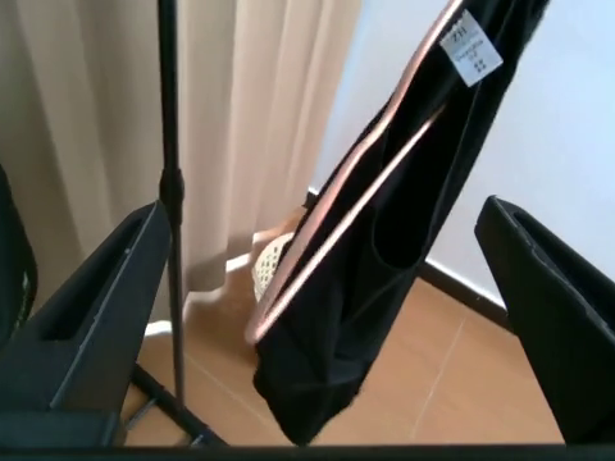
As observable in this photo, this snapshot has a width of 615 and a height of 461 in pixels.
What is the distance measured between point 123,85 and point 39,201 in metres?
0.239

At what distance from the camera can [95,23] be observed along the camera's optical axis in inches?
21.98

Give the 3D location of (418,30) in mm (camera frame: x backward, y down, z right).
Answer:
(-1246, -602, 331)

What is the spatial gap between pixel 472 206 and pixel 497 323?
0.480 metres

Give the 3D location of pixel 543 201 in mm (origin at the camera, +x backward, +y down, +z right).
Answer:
(-1282, -88, 723)

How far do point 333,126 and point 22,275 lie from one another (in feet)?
4.121

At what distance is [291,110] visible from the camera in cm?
115.3

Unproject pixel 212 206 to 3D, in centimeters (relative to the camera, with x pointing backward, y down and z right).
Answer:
(-101.0, -5.8, -23.5)

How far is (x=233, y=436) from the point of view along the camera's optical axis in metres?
1.130

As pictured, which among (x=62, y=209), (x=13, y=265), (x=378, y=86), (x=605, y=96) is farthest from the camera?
(x=378, y=86)

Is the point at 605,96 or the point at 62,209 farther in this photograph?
the point at 605,96

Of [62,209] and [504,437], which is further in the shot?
[504,437]

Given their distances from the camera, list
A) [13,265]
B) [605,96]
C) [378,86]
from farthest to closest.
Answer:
[378,86] → [605,96] → [13,265]

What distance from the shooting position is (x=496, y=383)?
1.406 metres

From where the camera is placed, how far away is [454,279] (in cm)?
161.7

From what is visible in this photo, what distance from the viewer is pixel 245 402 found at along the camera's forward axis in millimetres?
1205

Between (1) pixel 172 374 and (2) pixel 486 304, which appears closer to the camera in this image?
(1) pixel 172 374

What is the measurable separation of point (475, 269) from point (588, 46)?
79.6 centimetres

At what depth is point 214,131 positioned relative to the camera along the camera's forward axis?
0.871 metres

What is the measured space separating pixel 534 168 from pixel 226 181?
916 mm

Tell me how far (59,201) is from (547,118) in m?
1.223

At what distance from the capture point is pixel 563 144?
3.845ft

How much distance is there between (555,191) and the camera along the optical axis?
1.247m
